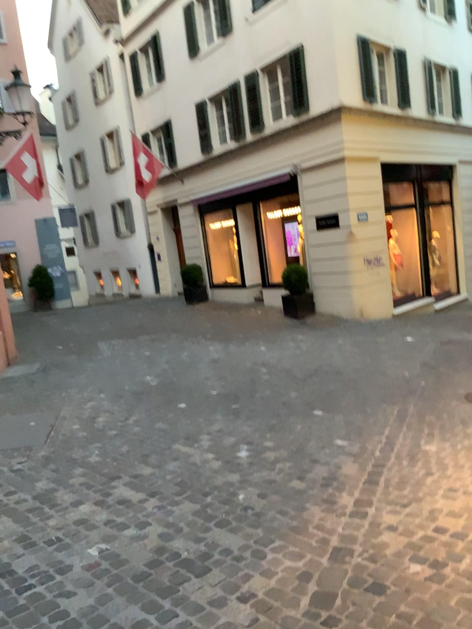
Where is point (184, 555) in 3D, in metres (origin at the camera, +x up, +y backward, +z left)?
(-1.26, -2.67, 0.26)

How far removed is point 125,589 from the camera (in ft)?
7.77

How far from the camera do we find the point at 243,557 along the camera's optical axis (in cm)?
262

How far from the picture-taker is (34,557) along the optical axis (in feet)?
8.96

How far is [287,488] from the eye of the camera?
3.40 meters

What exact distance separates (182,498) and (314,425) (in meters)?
1.52

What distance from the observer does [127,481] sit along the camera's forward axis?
12.1 ft

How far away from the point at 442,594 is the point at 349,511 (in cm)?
87

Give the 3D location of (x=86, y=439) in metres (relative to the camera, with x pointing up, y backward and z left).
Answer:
(-1.16, -4.59, 1.30)

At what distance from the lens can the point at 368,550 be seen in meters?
2.61

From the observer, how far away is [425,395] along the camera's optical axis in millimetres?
4727

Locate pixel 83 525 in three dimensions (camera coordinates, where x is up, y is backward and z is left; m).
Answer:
(-1.28, -3.07, 0.88)

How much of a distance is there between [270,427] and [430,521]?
5.96 feet

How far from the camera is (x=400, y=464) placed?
3.59 metres

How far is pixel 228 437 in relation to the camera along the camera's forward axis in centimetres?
438
